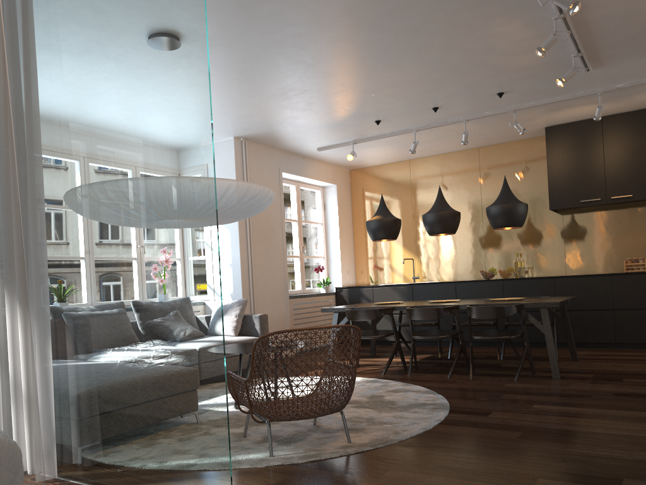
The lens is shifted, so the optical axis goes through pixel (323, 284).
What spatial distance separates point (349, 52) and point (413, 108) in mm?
1747

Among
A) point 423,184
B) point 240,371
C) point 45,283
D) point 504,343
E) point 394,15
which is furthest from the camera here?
point 423,184

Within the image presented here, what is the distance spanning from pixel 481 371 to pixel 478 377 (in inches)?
12.7

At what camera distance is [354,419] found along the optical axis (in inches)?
152

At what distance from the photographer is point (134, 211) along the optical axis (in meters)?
2.57

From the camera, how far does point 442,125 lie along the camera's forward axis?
6.64 m

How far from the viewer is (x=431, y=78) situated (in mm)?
5159

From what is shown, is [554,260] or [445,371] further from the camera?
[554,260]

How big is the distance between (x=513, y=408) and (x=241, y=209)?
2365 mm

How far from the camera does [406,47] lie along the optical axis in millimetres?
4439

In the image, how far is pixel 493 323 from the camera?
626cm

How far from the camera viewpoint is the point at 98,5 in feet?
8.72

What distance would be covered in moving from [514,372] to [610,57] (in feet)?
9.67

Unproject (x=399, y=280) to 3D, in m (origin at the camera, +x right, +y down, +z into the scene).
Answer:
(1.19, -0.06, 8.75)

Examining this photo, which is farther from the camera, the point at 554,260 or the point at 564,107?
the point at 554,260

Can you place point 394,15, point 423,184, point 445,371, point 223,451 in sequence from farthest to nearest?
1. point 423,184
2. point 445,371
3. point 394,15
4. point 223,451

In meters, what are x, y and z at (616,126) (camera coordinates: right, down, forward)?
(3.50, -1.88, 6.66)

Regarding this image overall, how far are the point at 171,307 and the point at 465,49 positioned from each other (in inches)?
135

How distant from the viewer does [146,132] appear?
2.51 meters

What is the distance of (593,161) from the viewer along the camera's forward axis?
6800mm

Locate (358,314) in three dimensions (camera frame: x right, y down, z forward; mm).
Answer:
(356, 302, 5676)

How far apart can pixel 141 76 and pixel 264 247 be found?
4.67 meters

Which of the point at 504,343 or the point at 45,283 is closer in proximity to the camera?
the point at 45,283
